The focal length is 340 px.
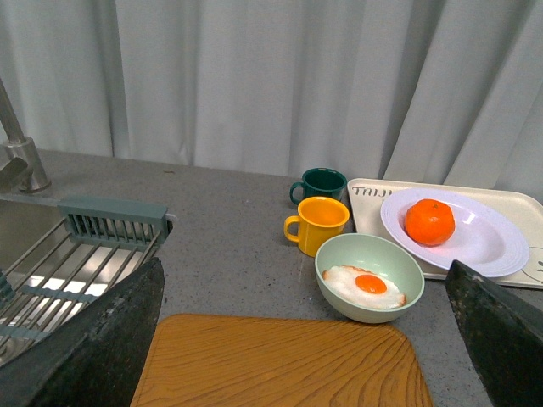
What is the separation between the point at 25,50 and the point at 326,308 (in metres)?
0.718

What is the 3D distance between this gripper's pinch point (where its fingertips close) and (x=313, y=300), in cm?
35.4

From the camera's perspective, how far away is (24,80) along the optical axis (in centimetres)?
67.9

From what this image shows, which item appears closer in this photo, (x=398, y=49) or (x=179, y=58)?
(x=398, y=49)

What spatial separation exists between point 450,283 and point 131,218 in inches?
22.48

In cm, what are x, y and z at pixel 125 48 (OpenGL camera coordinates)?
(-25.9, 28.6, -60.0)

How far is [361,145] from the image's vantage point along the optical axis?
65.7cm

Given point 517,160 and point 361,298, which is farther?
point 517,160

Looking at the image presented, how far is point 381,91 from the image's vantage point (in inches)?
23.39

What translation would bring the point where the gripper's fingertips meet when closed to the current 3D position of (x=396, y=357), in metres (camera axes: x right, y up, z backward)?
(0.126, -0.143, -0.263)

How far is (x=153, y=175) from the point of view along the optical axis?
712mm

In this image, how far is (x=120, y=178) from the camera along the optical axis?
692 mm

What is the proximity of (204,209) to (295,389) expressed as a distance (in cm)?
36.3

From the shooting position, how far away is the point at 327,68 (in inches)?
23.50

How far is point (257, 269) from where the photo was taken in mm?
486

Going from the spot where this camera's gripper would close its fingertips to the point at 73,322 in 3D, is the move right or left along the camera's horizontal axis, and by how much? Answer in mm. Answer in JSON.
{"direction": "left", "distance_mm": 52}

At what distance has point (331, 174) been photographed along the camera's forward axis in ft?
1.942

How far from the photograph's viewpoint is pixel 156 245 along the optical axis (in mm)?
597

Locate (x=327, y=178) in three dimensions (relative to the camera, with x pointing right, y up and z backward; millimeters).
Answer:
(99, 53, -595)

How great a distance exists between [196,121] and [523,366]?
2.257ft

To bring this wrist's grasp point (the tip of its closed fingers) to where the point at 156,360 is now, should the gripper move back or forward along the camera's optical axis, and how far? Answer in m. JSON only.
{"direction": "forward", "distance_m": 0.246}

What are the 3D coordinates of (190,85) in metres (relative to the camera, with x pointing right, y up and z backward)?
(-0.156, 0.239, -0.655)

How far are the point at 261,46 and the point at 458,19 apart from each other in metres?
0.311

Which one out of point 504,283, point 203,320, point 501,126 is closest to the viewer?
point 203,320

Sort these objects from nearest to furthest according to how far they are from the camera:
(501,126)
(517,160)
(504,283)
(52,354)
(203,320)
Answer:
(52,354)
(203,320)
(504,283)
(501,126)
(517,160)

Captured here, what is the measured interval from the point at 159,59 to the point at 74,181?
0.973ft
